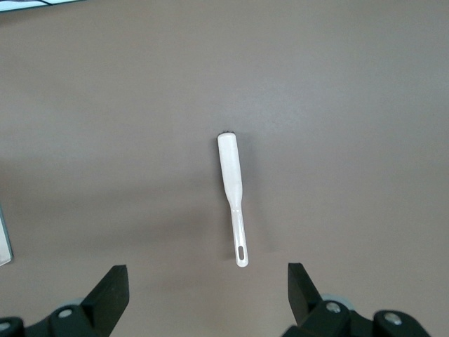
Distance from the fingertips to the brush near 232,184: 405 mm.
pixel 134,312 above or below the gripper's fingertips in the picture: Below.
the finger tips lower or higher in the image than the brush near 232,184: Lower.
